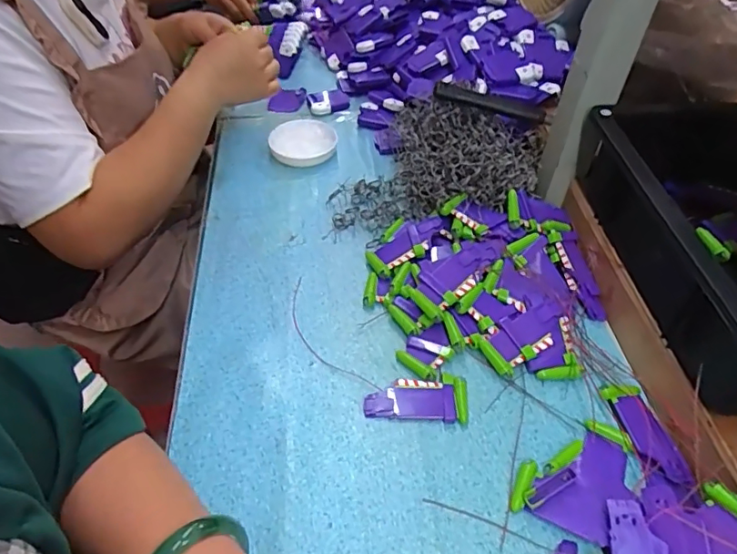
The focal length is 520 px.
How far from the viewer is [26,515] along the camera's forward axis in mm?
263

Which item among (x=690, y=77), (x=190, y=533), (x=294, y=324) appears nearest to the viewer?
(x=190, y=533)

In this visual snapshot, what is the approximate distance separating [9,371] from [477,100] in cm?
53.4

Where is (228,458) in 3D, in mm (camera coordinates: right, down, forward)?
(-116, 151, 433)

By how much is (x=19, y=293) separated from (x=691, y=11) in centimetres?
98.8

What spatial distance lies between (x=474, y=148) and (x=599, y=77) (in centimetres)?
14.6

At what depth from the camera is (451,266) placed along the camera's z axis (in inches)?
20.64

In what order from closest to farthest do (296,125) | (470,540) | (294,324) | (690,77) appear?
1. (470,540)
2. (294,324)
3. (690,77)
4. (296,125)

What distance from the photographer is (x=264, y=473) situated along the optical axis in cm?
42.5

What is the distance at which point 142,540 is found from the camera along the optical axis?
0.329 m

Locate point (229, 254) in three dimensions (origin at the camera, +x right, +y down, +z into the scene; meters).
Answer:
(-0.156, -0.025, 0.585)

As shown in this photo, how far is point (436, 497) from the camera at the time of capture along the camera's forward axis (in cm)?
41.4

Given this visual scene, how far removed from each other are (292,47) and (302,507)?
0.720 metres

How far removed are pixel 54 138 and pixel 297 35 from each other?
476 mm

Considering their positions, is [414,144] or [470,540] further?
[414,144]

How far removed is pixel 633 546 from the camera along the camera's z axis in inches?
14.56

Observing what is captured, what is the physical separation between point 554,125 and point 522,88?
116 millimetres

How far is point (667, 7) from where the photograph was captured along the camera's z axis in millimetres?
674

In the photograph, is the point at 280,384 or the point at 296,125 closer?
the point at 280,384

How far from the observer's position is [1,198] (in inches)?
21.57

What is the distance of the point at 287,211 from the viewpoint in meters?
0.642

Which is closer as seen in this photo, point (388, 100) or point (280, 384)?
point (280, 384)

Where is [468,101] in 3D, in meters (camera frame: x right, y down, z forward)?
(0.119, -0.209, 0.622)
